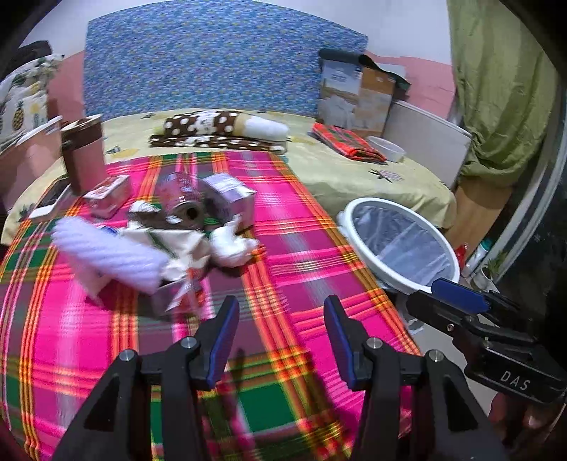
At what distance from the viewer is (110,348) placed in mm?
130

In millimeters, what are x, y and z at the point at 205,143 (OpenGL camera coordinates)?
(-258, 349, -665)

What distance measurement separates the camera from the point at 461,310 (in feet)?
0.30

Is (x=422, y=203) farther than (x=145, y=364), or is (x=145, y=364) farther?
(x=422, y=203)

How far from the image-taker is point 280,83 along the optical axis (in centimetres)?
114.0

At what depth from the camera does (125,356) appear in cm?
6.2

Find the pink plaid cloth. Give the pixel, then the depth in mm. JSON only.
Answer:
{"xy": [291, 248], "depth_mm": 262}

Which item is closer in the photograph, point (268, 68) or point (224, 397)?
point (224, 397)

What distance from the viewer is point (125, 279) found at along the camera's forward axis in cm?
14.1

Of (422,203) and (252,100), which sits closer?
(422,203)

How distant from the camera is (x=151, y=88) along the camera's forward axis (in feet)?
2.91

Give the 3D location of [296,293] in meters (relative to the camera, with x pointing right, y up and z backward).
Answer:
(0.016, -0.049, -0.215)

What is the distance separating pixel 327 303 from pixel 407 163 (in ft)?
4.13

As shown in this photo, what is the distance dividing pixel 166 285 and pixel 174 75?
1379 millimetres

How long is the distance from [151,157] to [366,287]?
468mm

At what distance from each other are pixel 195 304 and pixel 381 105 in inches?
55.48

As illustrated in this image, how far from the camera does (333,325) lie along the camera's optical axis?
9.7cm

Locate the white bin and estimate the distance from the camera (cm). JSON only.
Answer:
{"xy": [400, 245], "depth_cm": 43.3}

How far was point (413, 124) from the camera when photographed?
0.99 m
